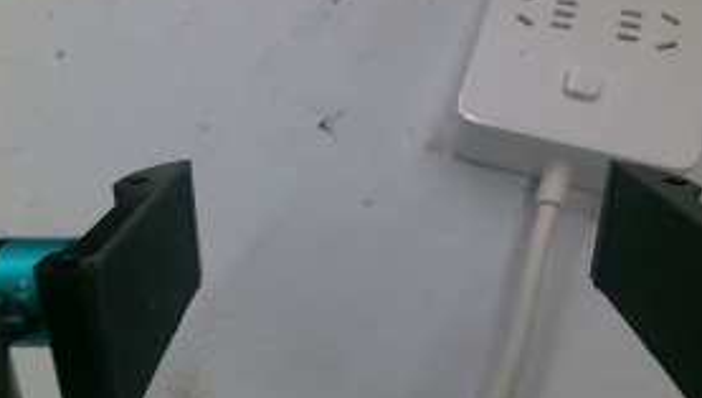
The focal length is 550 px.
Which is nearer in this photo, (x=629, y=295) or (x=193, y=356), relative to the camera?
(x=629, y=295)

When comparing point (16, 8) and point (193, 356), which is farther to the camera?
point (16, 8)

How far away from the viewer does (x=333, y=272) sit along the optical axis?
216mm

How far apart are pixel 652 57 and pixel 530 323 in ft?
0.366

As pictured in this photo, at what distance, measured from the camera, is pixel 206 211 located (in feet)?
0.772

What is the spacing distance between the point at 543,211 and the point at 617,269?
100 mm

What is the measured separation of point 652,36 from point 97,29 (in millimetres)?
268

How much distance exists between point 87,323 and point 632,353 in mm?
180

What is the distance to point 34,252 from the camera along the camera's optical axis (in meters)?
0.080

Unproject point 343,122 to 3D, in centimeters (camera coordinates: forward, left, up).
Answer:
(24.7, 0.4, 3.4)

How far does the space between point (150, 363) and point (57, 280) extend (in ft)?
0.075

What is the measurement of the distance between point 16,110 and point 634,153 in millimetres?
282

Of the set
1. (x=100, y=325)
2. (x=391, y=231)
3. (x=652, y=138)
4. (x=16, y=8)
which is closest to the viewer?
(x=100, y=325)

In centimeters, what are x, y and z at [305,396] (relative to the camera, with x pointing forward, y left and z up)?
(19.7, 1.6, -7.0)

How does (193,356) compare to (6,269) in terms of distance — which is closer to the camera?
(6,269)

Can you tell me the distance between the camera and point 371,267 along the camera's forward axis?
21.5 cm

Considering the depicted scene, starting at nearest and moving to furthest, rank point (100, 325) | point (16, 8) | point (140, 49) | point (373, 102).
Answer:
point (100, 325)
point (373, 102)
point (140, 49)
point (16, 8)

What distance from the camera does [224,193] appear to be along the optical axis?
238 millimetres

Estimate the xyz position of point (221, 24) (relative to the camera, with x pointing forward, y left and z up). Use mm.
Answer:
(284, 67, 91)

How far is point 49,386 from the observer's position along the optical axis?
0.690 feet

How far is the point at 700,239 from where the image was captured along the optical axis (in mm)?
80

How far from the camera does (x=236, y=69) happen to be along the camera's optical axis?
26.8 centimetres

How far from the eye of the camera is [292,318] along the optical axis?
21.0 centimetres
